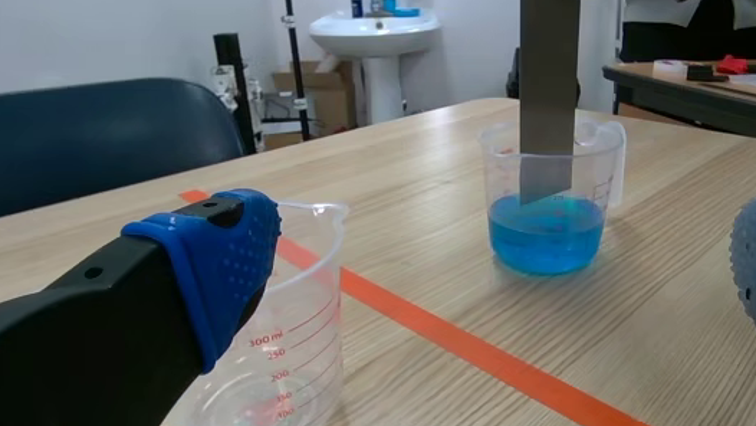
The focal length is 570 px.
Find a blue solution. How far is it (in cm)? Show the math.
Location: (551, 235)
Opposite edges: (490, 235), (601, 235)
Size in the image = 601 - 490 = 111 px
Physical size ≈ 7.3 cm
Depth = focal length × physical size / size in the image = 570 × 7.3 / 111 = 37.5 cm
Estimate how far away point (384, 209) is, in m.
0.49
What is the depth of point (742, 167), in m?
0.58
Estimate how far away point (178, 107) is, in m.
0.69
